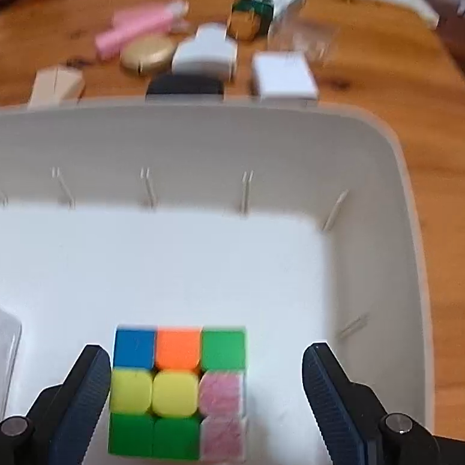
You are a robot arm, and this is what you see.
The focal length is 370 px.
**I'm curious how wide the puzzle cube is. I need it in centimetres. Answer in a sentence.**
That'd be about 1.8 centimetres.

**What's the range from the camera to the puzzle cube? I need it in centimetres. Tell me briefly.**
Looks like 13.6 centimetres.

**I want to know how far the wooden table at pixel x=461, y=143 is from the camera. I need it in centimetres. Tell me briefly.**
Looks like 26.2 centimetres.

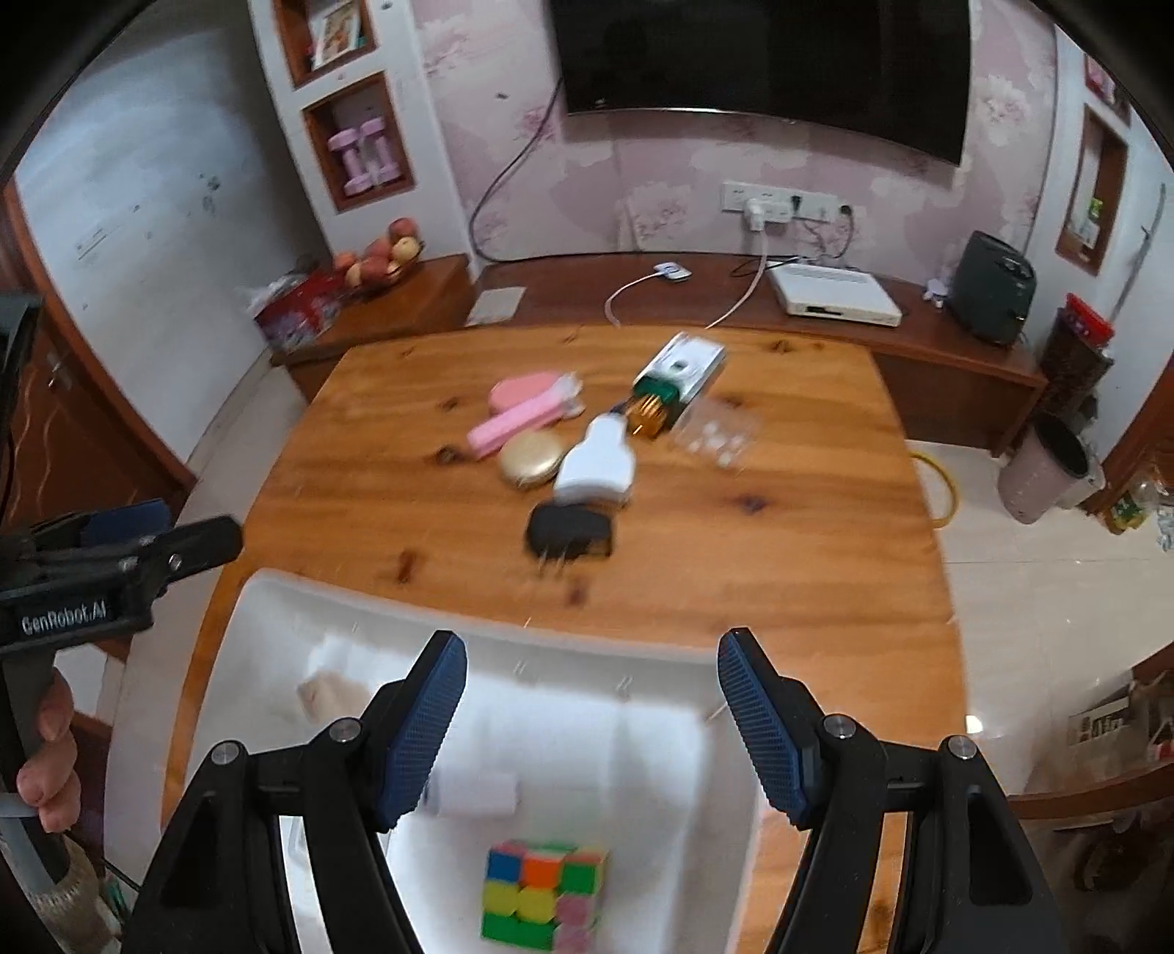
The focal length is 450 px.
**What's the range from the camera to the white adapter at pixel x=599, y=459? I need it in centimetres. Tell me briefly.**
Looks like 33.7 centimetres.

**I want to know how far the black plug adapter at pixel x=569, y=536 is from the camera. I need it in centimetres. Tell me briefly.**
Looks like 30.1 centimetres.

